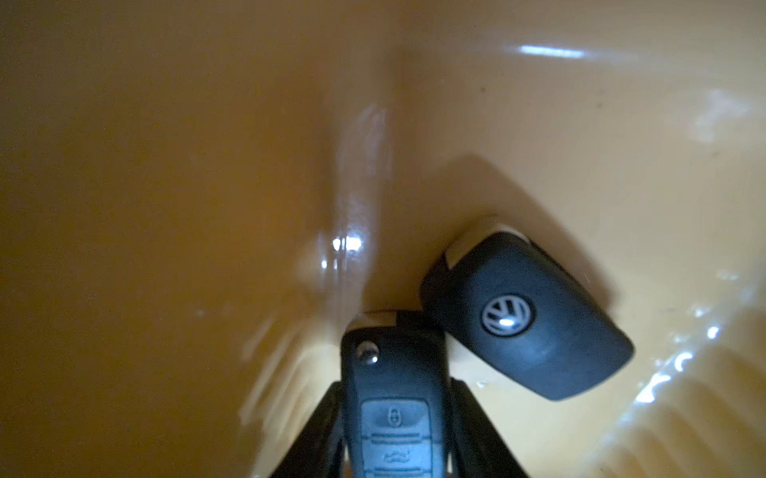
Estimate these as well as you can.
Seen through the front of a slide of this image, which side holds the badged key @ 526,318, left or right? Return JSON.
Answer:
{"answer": "right"}
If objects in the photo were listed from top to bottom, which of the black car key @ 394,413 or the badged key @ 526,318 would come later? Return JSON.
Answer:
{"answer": "the black car key"}
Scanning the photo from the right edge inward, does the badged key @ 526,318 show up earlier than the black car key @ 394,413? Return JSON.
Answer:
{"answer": "yes"}
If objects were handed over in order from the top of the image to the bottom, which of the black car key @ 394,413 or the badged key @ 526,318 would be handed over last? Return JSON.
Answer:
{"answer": "the black car key"}
